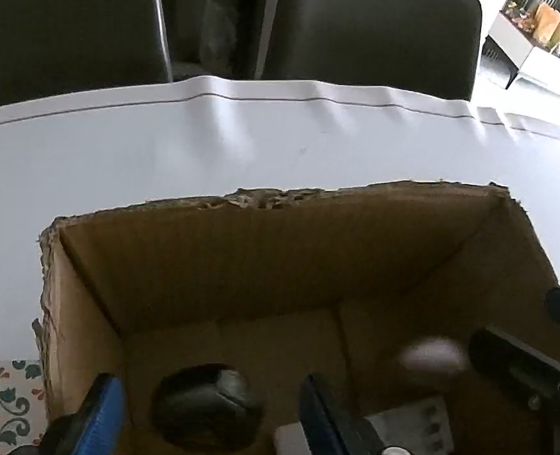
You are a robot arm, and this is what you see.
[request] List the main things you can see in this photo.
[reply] An open cardboard box, a rounded black object, a white object with holes, a pale blurry object, a covered table, dark chairs and parts of a gripper are in view.
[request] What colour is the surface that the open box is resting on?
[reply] The surface under the box is white.
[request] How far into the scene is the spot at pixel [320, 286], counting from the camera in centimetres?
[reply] 24.2
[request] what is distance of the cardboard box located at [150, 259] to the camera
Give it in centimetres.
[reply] 16.4
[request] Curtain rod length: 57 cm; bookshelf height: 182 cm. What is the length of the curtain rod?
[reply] 57 cm
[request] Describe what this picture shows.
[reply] A gripper reaches into an open, rough-edged box that holds a few objects and sits on a table with dark chairs behind it.
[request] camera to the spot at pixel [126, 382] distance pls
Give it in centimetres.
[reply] 22.7
